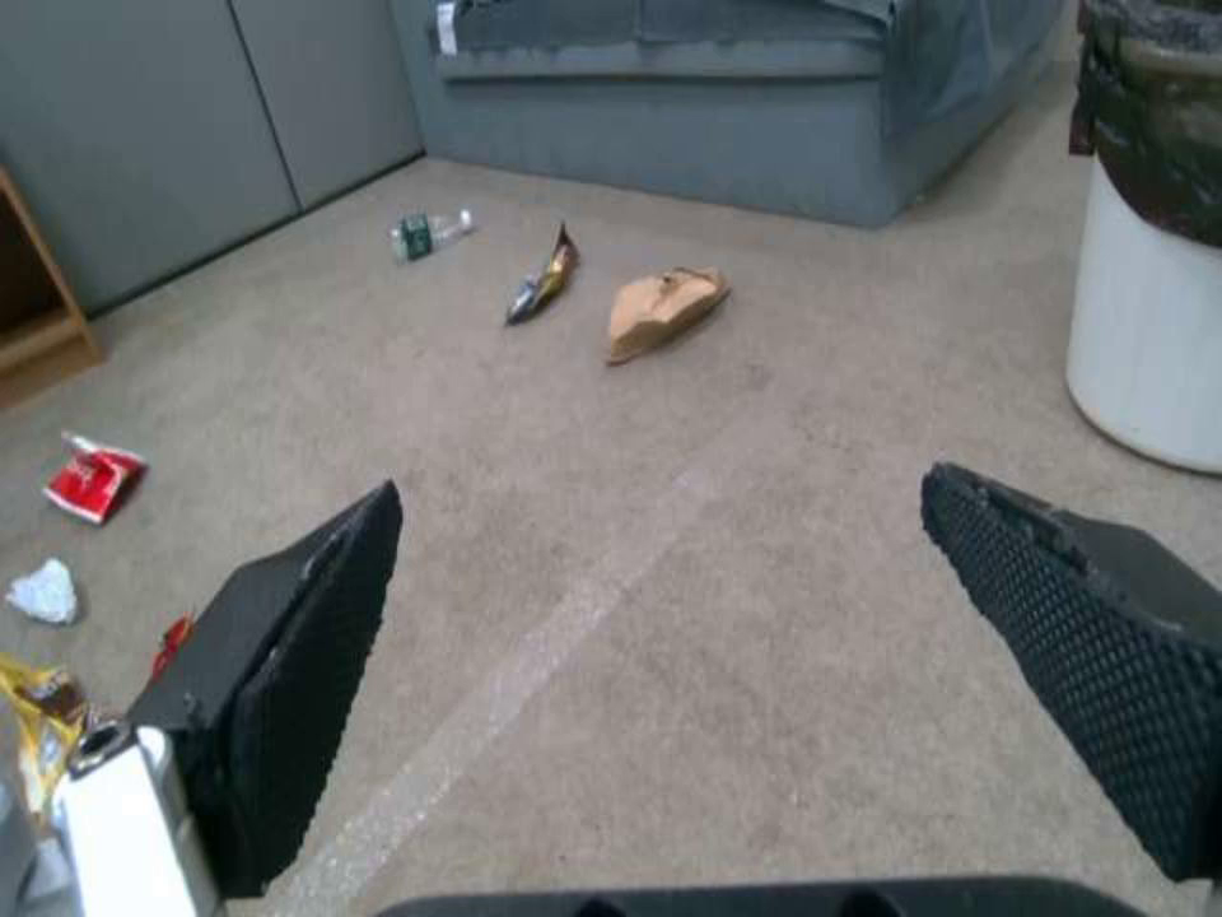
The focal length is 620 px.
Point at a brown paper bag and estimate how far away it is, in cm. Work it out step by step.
Pixel: (665, 308)
Edge pixels: (607, 333), (722, 275)
Size in pixels = √((722 − 607)² + (333 − 275)²) = 129 px
Actual size ≈ 17.2 cm
Depth = focal length × actual size ÷ size in pixels = 620 × 17.2 ÷ 129 = 82.7 cm
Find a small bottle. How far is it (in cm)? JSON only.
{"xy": [430, 233], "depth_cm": 124.3}
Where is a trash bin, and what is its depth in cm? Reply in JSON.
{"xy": [1146, 293], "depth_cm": 49.0}
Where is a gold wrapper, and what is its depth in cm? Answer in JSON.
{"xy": [545, 277], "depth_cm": 93.9}
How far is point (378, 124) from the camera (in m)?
1.679
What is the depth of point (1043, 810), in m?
0.366
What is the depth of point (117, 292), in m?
1.392
